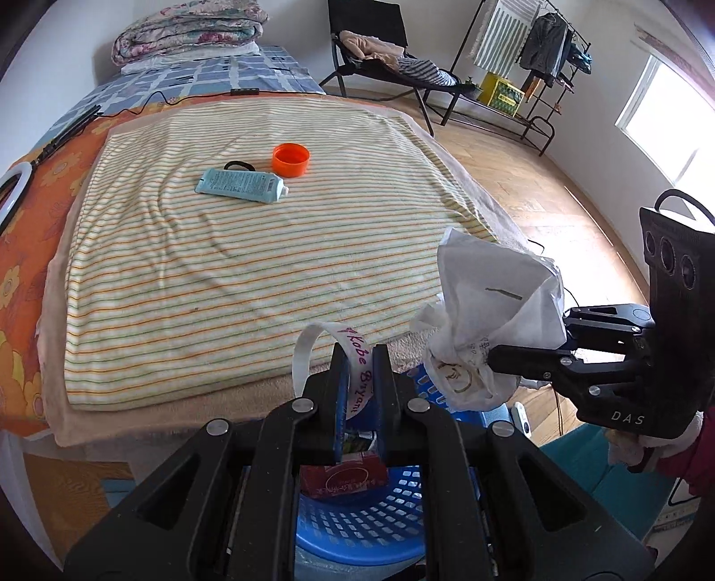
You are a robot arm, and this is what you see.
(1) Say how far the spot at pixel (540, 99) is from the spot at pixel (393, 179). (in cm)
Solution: 265.2 cm
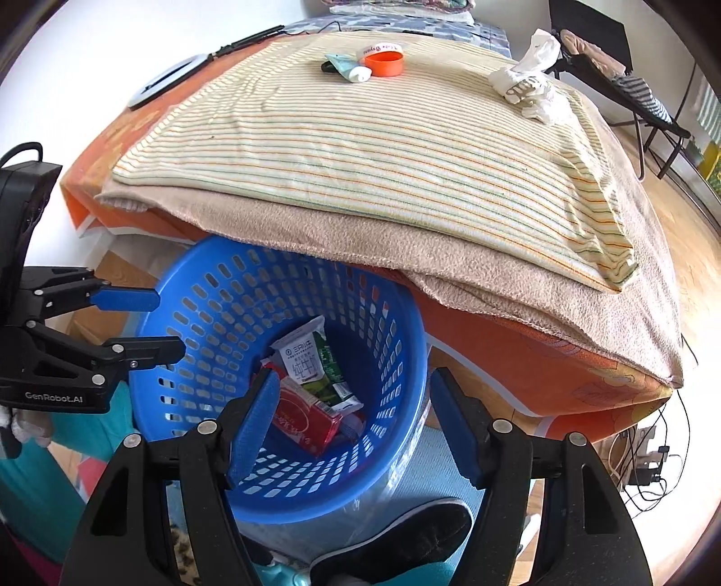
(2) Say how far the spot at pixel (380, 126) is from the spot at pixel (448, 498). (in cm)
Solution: 46.8 cm
